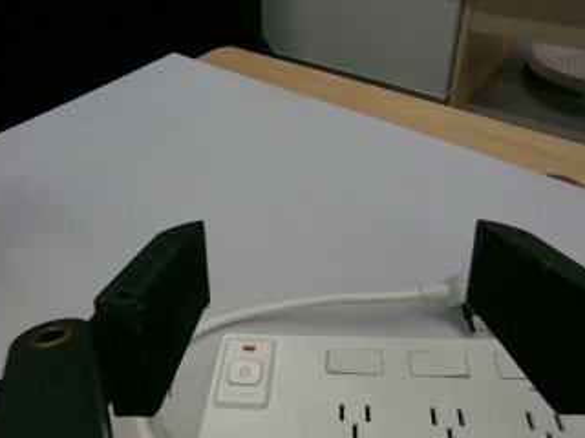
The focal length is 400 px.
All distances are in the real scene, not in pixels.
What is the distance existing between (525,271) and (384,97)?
448 mm

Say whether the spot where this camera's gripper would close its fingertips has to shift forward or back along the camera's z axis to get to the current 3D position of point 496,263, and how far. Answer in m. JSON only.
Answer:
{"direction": "back", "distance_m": 0.023}

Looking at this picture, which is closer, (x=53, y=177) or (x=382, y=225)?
(x=382, y=225)

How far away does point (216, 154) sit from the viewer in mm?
410

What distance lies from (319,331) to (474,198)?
17.4 cm

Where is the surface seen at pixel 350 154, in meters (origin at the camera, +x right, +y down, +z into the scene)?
(0.056, -0.063, 0.385)

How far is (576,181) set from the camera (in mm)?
347

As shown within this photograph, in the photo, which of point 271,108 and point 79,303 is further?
point 271,108

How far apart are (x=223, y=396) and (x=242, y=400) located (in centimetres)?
1.0

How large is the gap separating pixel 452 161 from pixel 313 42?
1.416 meters

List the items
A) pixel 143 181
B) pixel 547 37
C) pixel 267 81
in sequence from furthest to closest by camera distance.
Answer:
pixel 547 37, pixel 267 81, pixel 143 181

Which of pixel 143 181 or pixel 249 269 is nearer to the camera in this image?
pixel 249 269

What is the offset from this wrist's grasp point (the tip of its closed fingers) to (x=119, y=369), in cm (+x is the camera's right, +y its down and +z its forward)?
(-4.2, 2.0, -4.2)

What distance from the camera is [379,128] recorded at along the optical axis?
41.0cm

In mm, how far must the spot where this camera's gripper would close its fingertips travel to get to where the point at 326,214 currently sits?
217

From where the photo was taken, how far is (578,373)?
2.71 inches

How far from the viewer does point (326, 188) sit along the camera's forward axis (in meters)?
0.352

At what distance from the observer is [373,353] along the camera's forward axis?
212mm

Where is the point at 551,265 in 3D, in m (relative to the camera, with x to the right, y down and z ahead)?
(0.049, 0.009, 0.074)

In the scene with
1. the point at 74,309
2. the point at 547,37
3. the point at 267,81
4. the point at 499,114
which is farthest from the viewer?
the point at 499,114

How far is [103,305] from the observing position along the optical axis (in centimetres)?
6.7

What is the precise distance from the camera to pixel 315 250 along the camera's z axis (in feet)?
0.991

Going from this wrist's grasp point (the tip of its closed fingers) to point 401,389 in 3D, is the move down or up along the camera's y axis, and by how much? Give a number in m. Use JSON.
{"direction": "down", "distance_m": 0.080}

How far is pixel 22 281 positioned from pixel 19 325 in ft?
0.140

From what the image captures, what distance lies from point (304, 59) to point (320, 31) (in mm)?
147

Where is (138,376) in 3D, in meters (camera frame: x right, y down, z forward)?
(-0.027, 0.028, 0.070)

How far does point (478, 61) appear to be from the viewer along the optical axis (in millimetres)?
1456
